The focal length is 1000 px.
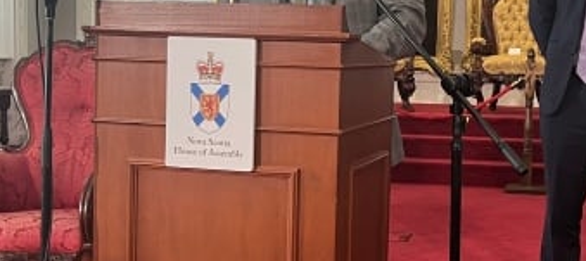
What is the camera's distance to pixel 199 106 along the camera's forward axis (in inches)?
80.0

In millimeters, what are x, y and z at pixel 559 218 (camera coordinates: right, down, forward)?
(862, 285, 3212)

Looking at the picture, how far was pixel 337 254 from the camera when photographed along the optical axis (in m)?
2.01

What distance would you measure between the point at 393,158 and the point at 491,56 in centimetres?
645

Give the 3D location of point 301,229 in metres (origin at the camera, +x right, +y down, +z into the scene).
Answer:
(0.02, 0.20, 2.01)

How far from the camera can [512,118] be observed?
808cm

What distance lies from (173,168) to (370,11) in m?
0.77

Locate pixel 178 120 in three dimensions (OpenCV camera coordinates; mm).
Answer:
(-232, -22, 2049)

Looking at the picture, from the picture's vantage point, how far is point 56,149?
143 inches

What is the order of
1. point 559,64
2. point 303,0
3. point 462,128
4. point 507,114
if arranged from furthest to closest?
point 507,114 → point 559,64 → point 303,0 → point 462,128

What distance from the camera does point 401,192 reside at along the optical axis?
22.5ft

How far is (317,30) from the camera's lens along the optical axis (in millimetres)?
1966

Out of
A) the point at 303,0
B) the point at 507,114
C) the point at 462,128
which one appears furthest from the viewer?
the point at 507,114

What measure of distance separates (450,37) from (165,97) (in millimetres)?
7319

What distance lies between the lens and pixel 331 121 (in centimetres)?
197

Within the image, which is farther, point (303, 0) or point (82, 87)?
point (82, 87)

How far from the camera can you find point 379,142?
2334 mm

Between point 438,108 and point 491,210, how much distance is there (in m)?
2.86

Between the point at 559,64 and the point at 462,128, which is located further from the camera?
the point at 559,64

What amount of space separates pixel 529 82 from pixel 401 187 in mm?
1169

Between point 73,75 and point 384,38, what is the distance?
161cm

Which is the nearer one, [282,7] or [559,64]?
[282,7]

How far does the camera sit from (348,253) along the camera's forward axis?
207 centimetres
